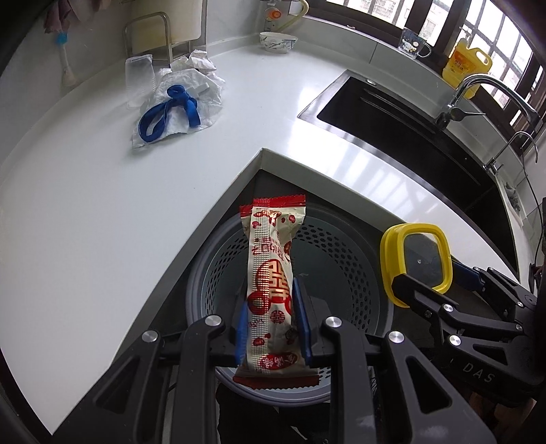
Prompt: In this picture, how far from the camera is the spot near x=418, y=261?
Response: About 5.4 inches from the camera.

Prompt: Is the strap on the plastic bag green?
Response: No, it's blue

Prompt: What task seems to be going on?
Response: Putting a wrapper in a bin

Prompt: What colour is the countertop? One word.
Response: White

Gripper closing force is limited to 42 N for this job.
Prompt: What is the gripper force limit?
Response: 42 N

